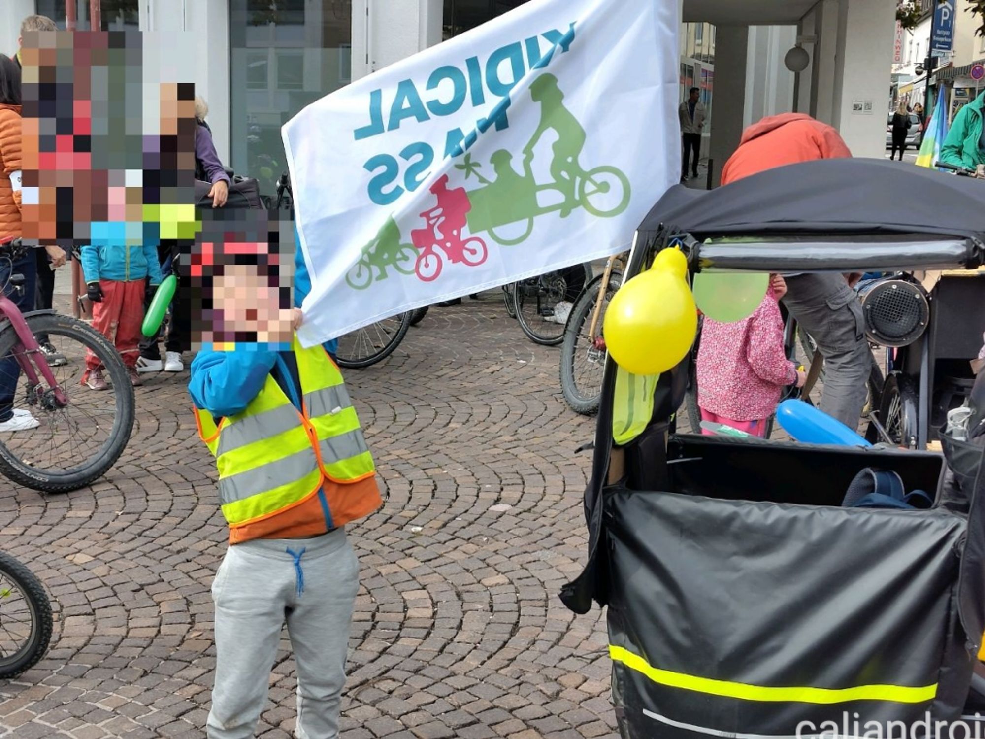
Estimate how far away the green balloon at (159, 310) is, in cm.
641.4
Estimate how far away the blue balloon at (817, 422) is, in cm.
392.8
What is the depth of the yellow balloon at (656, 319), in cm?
260.0
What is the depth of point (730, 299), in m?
3.629
